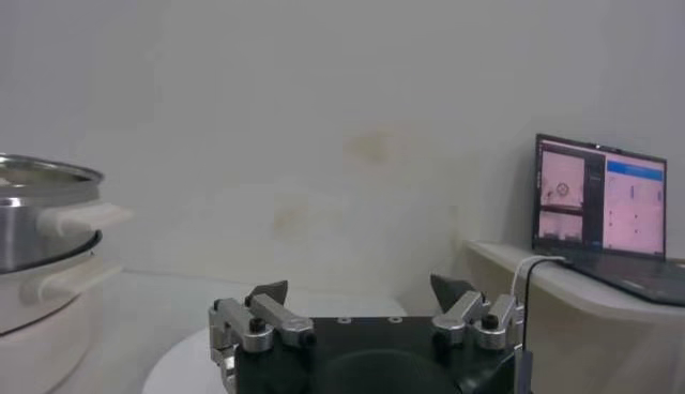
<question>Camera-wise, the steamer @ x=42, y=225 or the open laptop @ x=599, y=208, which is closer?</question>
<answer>That would be the steamer.</answer>
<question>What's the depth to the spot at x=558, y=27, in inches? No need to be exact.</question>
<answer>Estimated at 30 inches.</answer>
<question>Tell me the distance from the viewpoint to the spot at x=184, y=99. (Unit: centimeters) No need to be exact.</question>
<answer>Depth: 67 centimeters.</answer>
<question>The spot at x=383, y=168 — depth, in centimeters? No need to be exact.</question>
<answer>74 centimeters from the camera.</answer>
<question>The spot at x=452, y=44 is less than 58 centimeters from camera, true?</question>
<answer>no</answer>
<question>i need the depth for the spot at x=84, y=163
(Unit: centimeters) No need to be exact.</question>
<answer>That's 66 centimeters.</answer>
